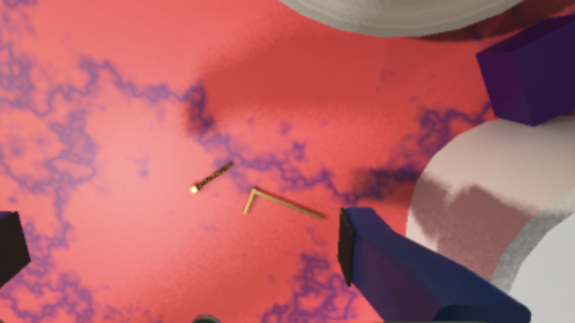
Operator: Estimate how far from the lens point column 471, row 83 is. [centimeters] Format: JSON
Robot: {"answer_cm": 20}
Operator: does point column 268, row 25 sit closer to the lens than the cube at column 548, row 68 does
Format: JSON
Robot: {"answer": false}
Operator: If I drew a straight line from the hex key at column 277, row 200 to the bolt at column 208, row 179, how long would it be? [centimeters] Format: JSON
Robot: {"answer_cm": 4}
